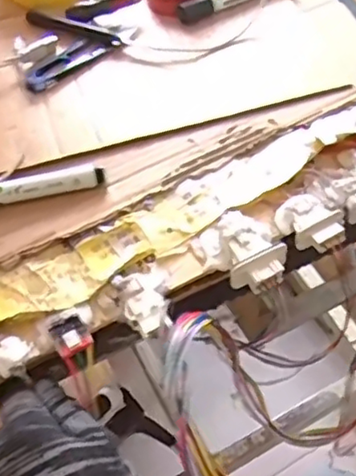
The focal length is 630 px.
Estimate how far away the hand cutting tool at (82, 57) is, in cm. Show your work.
Edges: (38, 26), (137, 26)
Real size across the line of sight ≈ 9.1 cm
Size in the image = 137 - 38 = 99 px
Depth = focal length · real size / size in the image = 630 · 9.1 / 99 = 57.9 cm
